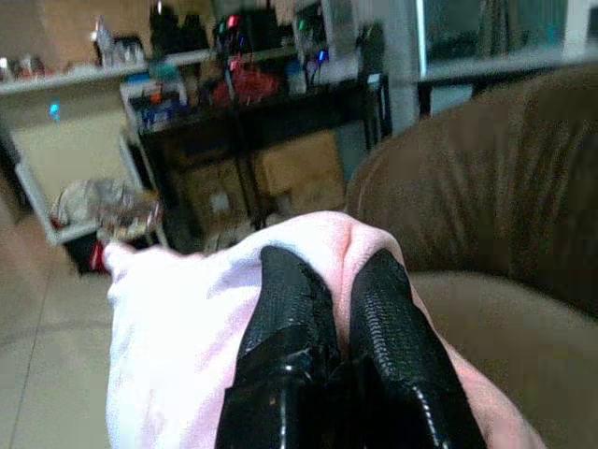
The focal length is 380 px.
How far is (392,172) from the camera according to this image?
0.746 metres

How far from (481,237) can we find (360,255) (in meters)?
0.698

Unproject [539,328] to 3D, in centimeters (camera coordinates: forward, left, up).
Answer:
(55.4, -35.2, -15.8)

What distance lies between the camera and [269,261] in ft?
0.273

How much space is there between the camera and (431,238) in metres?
0.741

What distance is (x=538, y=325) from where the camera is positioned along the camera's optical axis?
55.8cm

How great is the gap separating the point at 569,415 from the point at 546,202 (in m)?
0.323

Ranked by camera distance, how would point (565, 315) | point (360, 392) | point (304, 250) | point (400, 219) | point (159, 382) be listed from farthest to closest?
1. point (400, 219)
2. point (565, 315)
3. point (159, 382)
4. point (304, 250)
5. point (360, 392)

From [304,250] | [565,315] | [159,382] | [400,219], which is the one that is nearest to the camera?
[304,250]

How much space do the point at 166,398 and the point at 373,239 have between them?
77mm

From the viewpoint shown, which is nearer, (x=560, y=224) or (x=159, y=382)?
(x=159, y=382)

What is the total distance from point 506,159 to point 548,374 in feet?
1.165

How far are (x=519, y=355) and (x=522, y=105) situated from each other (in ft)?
1.387

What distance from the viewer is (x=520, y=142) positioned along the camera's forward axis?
0.643m

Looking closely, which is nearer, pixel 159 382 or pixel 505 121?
pixel 159 382

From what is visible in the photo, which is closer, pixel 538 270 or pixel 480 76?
pixel 538 270

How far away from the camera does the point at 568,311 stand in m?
0.591

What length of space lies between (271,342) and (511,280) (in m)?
0.745

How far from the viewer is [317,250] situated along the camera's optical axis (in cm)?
8.4

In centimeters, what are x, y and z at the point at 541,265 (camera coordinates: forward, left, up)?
(62.8, -40.2, -7.3)

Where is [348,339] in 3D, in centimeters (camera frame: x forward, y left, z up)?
(7.2, -0.9, -2.2)

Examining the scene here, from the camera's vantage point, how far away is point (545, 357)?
0.498m

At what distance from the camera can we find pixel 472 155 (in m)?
0.692
